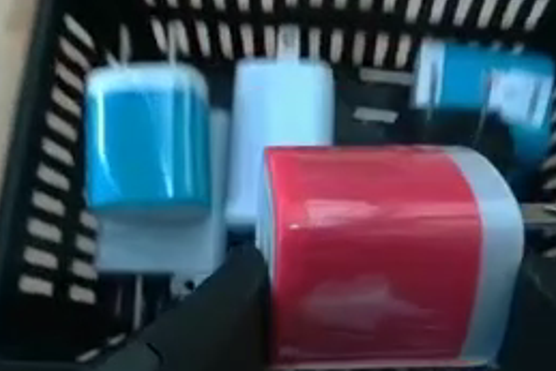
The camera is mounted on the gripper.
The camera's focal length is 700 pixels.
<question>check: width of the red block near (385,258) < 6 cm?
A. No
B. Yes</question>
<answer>B.</answer>
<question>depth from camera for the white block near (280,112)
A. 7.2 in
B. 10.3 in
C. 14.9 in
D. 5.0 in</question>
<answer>A.</answer>
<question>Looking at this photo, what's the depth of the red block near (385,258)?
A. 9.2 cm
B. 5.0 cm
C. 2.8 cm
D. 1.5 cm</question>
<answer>A.</answer>
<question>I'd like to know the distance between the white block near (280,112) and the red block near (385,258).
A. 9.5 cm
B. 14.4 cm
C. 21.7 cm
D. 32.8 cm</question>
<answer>A.</answer>
